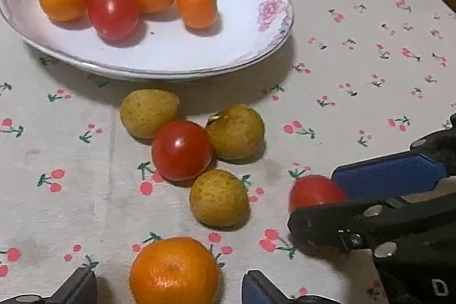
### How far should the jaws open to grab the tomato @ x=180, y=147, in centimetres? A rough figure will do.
Close to 3 cm.

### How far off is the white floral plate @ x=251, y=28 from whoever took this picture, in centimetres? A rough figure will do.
Estimated at 26 cm.

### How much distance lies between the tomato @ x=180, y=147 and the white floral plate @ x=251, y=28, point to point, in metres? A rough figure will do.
Best guess: 0.12 m.

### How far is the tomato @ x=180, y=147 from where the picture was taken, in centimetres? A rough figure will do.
It's about 19 cm away.

